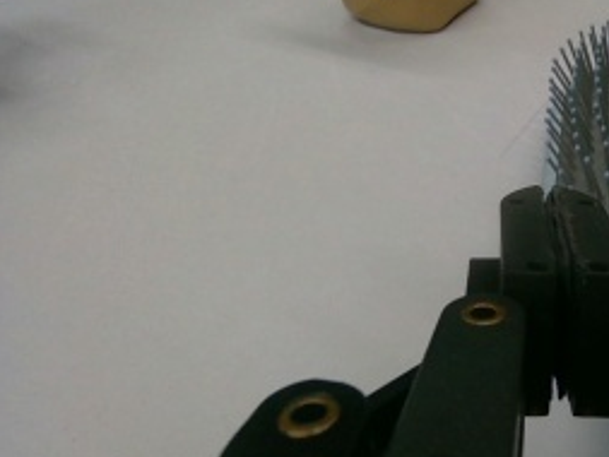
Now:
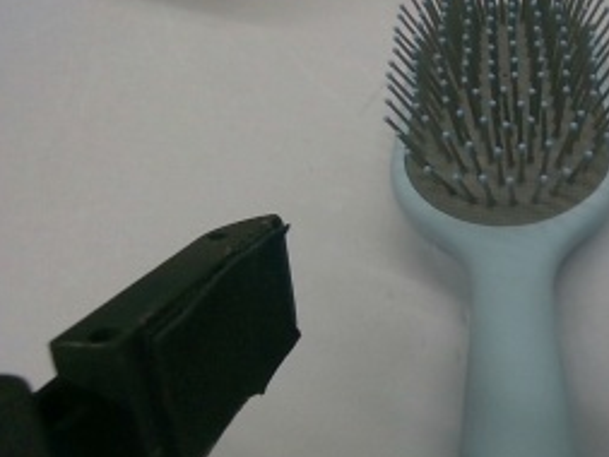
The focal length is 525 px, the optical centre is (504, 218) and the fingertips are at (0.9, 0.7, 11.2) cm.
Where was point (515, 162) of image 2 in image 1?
out of view
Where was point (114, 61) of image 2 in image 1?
[288, 99]
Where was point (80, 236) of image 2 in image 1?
[260, 246]
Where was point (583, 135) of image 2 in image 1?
out of view
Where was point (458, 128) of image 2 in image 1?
out of view
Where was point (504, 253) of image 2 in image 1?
out of view
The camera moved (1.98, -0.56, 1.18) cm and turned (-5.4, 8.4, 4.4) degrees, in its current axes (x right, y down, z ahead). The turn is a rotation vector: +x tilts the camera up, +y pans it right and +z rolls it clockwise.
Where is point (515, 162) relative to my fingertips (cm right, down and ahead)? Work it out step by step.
Match in image 1: out of view, so can't triangulate
Depth ≈ 13.9 cm
Right of the camera = (x - centre x) * depth / focal length = (515 - 504) * 13.9 / 525 = 0.3 cm
Down from the camera = (y - centre y) * depth / focal length = (162 - 218) * 13.9 / 525 = -1.5 cm
From the fingertips = (right, down, depth) - fingertips = (0.3, -1.5, 13.9) - (0.9, 0.7, 11.2) = (-0.6, -2.2, 2.7) cm
Between the fingers? no
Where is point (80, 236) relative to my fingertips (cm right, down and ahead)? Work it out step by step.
Match in image 1: (260, 246)
Lens distortion: small
Without the rotation = (260, 246) rotated by (5.4, -8.4, -4.4) degrees = (161, 220)
Shift in x = 161 - 80 = 81 px
Pixels from centre = 161 - 504 = -343 px
Depth = (focal length * move right - pixels from centre * move ahead) / shift = (525 * 1.98 - (-343) * 1.18) / 81 = (1039.5 - (-404.74)) / 81 = 1444.24 / 81 = 17.8 cm
Right of the camera = (x - centre x) * depth / focal length = (80 - 504) * 17.8 / 525 = -14.4 cm
Down from the camera = (y - centre y) * depth / focal length = (236 - 218) * 17.8 / 525 = 0.6 cm
From the fingertips = (right, down, depth) - fingertips = (-14.4, 0.6, 17.8) - (0.9, 0.7, 11.2) = (-15.3, -0.1, 6.6) cm
Between the fingers? no
